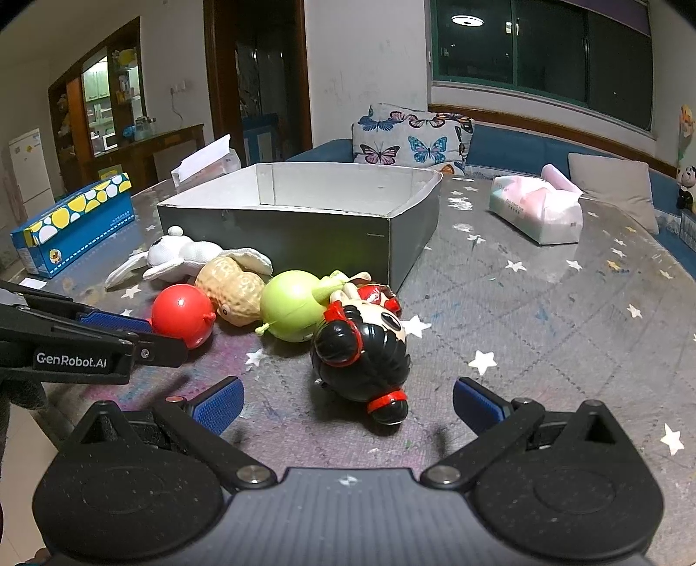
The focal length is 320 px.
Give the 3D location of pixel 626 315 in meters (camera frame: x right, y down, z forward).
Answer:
(0.272, 0.013, 0.228)

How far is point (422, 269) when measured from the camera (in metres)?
0.30

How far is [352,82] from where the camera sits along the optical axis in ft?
5.71

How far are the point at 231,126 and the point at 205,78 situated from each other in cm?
50.1

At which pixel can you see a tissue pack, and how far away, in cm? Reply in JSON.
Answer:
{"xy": [540, 209], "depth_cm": 32.7}

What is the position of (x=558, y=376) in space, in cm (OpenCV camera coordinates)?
(14.5, 5.1, 18.5)

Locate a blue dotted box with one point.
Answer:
(73,222)

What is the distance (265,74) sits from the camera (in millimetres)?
3224

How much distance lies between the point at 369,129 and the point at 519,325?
1.67 metres

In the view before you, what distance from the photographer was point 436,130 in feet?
4.86

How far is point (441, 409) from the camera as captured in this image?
0.580 ft

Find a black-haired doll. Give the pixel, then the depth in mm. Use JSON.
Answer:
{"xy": [360, 353], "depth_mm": 145}

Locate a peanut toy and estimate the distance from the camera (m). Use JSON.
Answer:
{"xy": [230, 287], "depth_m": 0.230}

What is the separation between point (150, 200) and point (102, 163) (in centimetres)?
206.8

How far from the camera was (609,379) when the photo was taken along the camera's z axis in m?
0.17

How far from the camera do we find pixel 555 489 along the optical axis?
0.04 m

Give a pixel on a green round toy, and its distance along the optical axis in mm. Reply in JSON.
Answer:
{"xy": [291, 309], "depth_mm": 201}

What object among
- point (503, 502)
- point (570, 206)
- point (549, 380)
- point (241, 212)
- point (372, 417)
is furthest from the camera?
point (570, 206)

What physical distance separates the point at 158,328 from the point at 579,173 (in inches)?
80.06

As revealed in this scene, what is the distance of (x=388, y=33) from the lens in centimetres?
147.8

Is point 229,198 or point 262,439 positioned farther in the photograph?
point 229,198

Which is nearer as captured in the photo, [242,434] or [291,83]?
[242,434]

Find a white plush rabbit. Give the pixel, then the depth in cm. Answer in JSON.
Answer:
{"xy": [178, 257], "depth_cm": 27.1}
